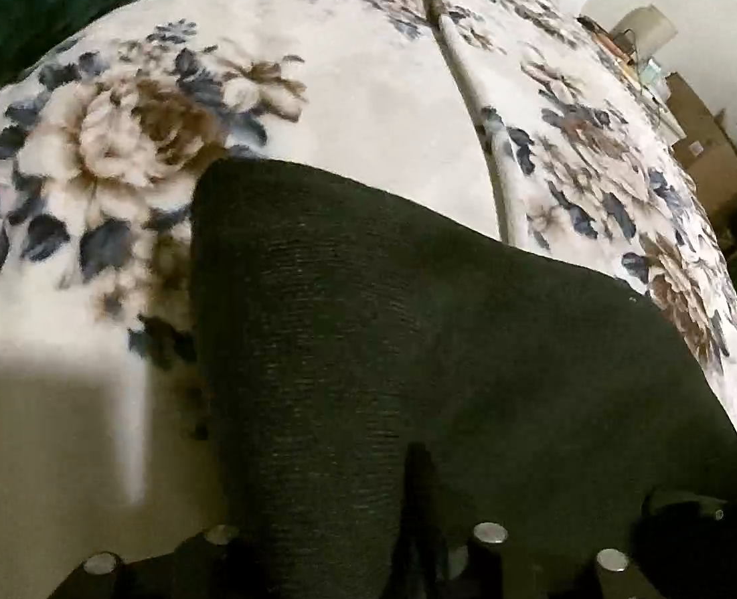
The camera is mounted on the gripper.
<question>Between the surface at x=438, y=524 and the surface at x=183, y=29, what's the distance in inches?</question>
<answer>11.1 inches.</answer>
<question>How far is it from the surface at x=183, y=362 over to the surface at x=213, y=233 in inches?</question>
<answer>1.8 inches.</answer>
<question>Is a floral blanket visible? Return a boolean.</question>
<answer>True</answer>
